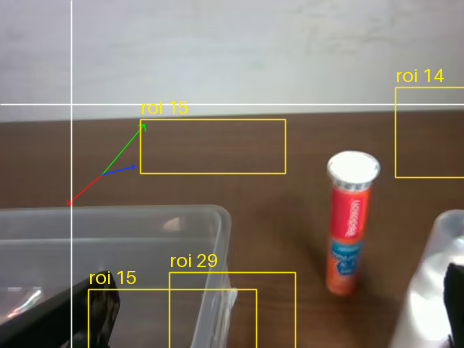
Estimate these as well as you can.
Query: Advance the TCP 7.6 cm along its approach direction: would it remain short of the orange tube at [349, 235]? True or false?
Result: true
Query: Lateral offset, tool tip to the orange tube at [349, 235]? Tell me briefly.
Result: Around 6.2 cm to the right.
